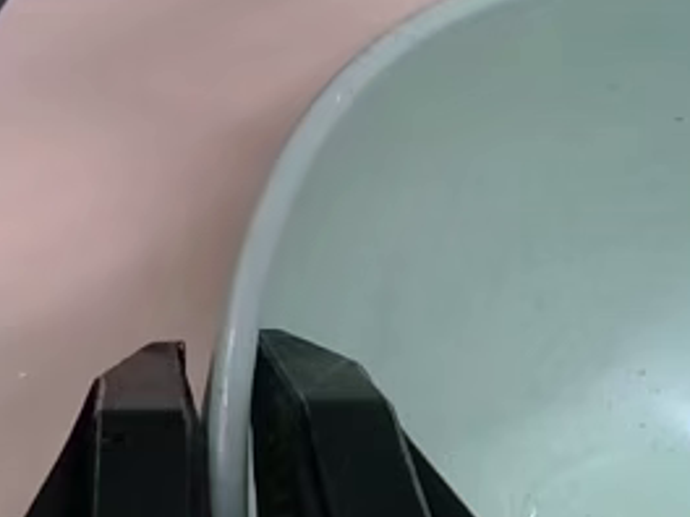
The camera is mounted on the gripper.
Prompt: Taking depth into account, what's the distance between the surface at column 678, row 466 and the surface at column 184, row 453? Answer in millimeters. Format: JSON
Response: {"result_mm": 101}

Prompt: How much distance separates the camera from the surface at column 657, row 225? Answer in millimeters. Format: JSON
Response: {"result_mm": 149}

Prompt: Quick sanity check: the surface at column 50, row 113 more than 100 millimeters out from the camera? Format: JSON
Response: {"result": true}

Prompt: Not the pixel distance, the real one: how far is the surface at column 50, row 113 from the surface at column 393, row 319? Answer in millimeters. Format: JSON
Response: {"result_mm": 184}

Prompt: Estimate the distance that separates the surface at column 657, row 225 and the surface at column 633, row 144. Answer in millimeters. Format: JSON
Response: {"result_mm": 14}

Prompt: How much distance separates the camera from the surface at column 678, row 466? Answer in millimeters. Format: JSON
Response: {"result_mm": 155}

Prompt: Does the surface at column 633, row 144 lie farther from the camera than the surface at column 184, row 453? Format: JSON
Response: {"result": true}

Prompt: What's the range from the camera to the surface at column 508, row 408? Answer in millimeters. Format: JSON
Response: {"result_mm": 146}

